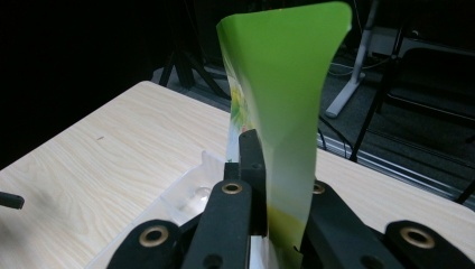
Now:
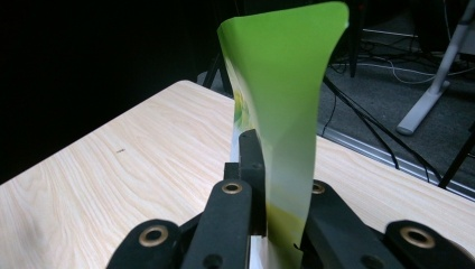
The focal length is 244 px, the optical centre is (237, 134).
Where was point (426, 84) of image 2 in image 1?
[348, 76]
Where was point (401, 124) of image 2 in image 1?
[328, 110]
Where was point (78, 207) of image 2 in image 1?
[75, 179]
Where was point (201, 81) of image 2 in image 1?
[156, 77]
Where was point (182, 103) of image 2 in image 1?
[145, 100]
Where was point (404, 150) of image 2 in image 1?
[331, 130]
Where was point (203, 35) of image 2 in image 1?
[157, 34]
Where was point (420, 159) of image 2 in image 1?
[341, 136]
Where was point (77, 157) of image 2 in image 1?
[63, 145]
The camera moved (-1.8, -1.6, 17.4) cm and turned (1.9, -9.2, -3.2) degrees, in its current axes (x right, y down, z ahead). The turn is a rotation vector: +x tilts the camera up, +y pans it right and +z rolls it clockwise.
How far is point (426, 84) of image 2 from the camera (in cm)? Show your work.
Match in image 1: (348, 76)
Lens distortion: small
Corrected for the turn = (348, 76) rotated by (-1.9, 9.2, 3.2) degrees = (402, 87)
Parallax in x = 402 - 426 = -24 px
Pixels from centre = 402 - 237 = 165 px
Depth = (focal length * move right - pixels from centre * move ahead) / parallax = (244 * (-1.8) - 165 * 17.4) / (-24) = (-439.2 - 2871) / (-24) = -3310.2 / (-24) = 137.9 cm
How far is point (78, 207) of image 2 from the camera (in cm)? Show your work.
Match in image 1: (75, 179)
Lens distortion: small
Corrected for the turn = (75, 179) rotated by (-1.9, 9.2, 3.2) degrees = (123, 176)
Parallax in x = 123 - 78 = 45 px
Pixels from centre = 123 - 237 = -114 px
Depth = (focal length * move right - pixels from centre * move ahead) / parallax = (244 * (-1.8) - (-114) * 17.4) / 45 = (-439.2 - (-1983.6)) / 45 = 1544.4 / 45 = 34.3 cm
